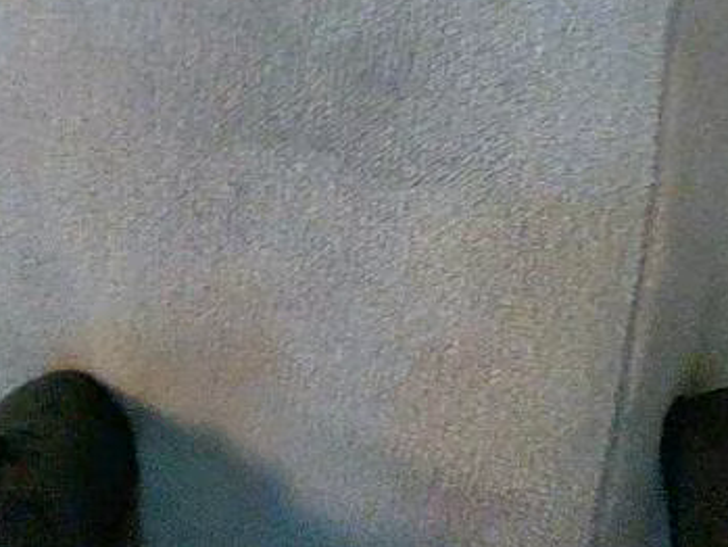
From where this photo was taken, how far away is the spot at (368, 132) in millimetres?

Somewhere near 87 mm.

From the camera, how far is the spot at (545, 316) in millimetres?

It's roughly 84 mm from the lens.

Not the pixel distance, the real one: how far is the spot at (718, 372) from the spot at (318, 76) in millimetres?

It comes to 54 mm.

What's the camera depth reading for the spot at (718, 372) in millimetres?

Estimated at 94 mm.

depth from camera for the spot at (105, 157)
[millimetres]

It's roughly 95 mm from the lens.

